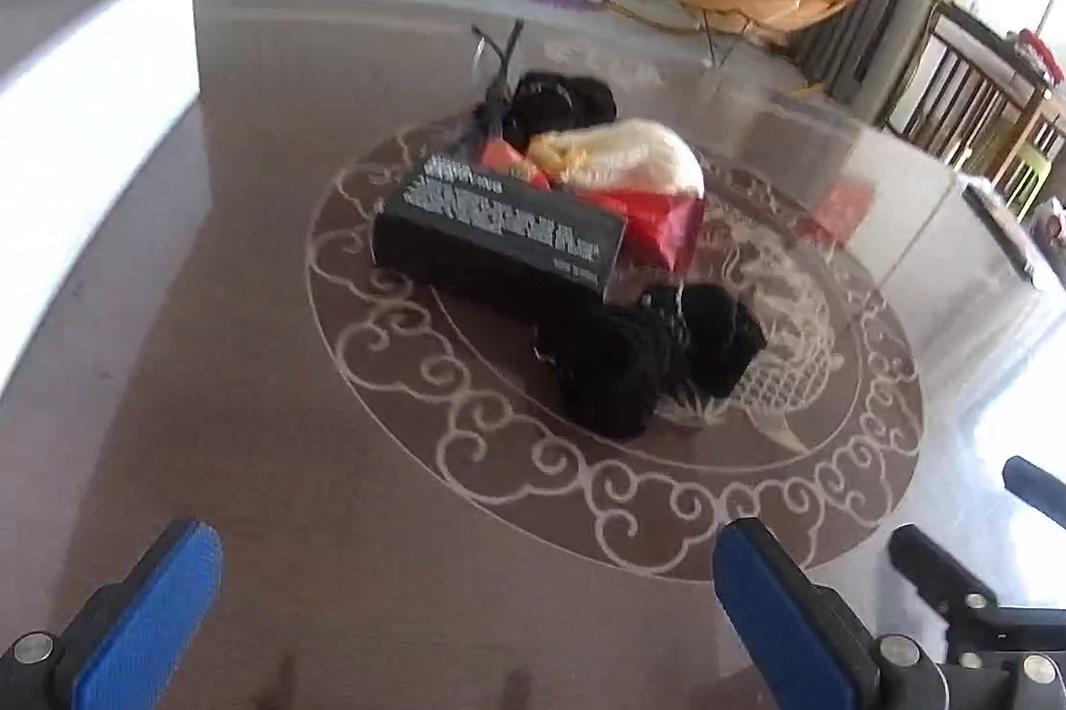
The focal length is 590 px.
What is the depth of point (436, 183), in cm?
26.6
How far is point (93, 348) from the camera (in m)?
0.22
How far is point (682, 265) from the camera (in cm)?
28.7
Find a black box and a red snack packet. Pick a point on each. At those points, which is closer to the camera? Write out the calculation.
Black box: pixel (495, 240), depth ≈ 24.7 cm
Red snack packet: pixel (660, 223), depth ≈ 28.3 cm
Comparison: 24.7 < 28.3
Answer: black box
